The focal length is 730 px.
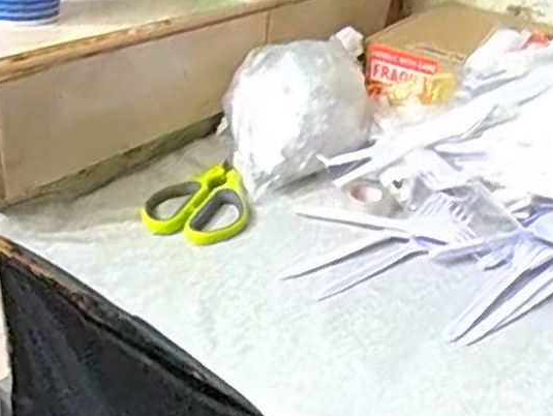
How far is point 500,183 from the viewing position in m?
0.580

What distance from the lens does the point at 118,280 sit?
0.512 meters

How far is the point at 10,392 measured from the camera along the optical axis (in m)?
0.575

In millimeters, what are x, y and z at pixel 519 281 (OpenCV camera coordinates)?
(171, 52, 510)

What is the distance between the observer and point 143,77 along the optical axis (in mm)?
581

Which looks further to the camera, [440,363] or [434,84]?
[434,84]

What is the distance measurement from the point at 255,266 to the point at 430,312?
0.127m

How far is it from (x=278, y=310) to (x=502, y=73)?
0.325 metres

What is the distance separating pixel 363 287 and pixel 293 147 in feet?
0.468

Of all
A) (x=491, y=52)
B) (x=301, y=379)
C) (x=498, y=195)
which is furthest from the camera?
(x=491, y=52)

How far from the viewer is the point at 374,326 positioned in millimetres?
479

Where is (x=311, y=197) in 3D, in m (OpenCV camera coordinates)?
(0.029, -0.009, 0.594)

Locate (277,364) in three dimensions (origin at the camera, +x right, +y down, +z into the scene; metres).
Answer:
(0.001, 0.094, 0.445)

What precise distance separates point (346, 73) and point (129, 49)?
0.592 feet

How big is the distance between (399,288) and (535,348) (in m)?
0.100

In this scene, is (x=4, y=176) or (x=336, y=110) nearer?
(x=4, y=176)

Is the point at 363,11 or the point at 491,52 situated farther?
the point at 363,11

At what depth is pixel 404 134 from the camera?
62.2cm

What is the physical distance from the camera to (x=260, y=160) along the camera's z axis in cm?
59.4

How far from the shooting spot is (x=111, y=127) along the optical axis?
1.874 ft

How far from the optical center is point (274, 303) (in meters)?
0.493

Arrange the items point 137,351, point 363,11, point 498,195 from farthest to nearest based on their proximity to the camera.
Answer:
1. point 363,11
2. point 498,195
3. point 137,351

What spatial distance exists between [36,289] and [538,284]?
13.97 inches
